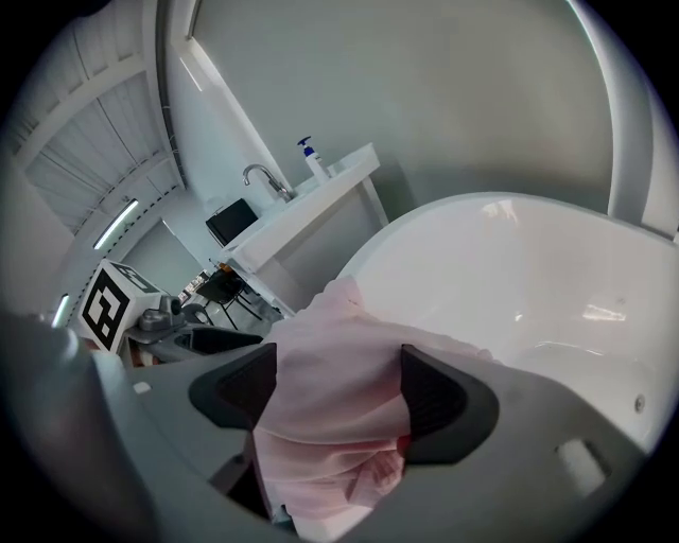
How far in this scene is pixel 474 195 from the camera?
0.272 metres

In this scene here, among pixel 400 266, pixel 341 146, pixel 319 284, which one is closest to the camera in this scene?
pixel 400 266

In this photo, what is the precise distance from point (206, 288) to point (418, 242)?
5.804 feet

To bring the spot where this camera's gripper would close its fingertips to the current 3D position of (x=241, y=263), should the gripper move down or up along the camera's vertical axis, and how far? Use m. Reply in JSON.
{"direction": "up", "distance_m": 0.063}

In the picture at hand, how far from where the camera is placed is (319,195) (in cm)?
31.3

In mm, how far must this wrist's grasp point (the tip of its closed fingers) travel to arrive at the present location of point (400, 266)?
188

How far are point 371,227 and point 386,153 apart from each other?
311mm

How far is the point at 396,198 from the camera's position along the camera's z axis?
63.8cm

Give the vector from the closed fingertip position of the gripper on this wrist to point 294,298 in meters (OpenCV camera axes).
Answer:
(-0.085, 0.008, 0.225)

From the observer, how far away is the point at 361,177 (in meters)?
0.405

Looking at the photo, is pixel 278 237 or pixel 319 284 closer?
pixel 278 237

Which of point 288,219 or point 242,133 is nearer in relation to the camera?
point 288,219

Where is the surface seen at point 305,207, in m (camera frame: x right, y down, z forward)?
(-0.062, -0.120, 0.291)

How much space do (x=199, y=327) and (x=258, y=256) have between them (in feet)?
0.439

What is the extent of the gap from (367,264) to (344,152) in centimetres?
64.5

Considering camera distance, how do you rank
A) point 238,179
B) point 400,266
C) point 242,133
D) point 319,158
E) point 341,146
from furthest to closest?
point 238,179 > point 242,133 > point 341,146 > point 319,158 > point 400,266

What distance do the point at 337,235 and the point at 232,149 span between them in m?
1.059

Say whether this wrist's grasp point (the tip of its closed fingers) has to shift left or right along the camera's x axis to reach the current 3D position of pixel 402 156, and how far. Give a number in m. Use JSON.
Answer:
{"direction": "right", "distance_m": 0.248}

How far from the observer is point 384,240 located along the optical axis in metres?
0.256

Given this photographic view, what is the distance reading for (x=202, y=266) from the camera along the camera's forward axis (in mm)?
3719

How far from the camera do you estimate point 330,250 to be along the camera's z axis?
401mm

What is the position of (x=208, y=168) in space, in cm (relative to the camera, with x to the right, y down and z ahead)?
(-142.3, -112.5, 130.4)

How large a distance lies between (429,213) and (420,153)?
0.375 metres

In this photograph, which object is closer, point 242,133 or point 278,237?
point 278,237

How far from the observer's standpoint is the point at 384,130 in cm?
46.4

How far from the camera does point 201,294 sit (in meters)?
1.336

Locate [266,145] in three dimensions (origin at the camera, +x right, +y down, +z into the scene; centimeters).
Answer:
(-45.4, -79.8, 83.0)
